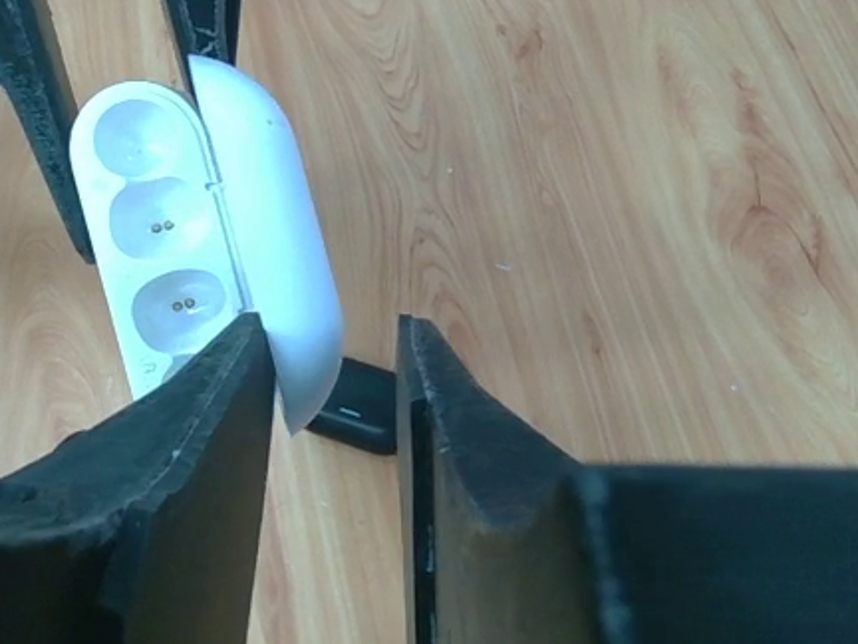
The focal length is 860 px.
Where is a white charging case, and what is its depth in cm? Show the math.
Position in the image: (193, 179)
Endpoints: (103, 280), (319, 224)
Size in the image = sqrt((319 - 103)^2 + (280 - 224)^2) = 223 px
True size: about 3.8 cm
Distance from the camera = focal length * true size / size in the image = 860 * 3.8 / 223 = 14.7 cm
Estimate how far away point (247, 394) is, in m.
0.12
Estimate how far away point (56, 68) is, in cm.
15.7
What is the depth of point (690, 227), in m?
0.45
